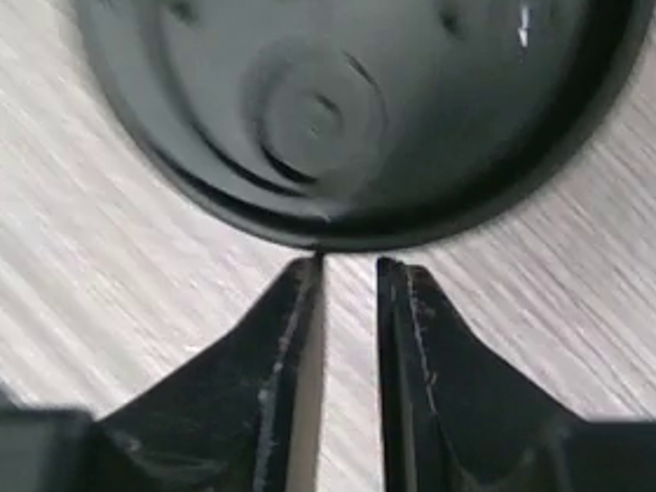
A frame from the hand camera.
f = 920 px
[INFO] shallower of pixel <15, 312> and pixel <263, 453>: pixel <263, 453>
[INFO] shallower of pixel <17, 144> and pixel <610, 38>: pixel <610, 38>
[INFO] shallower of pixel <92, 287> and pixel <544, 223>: pixel <544, 223>
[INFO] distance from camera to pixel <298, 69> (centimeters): 12.3
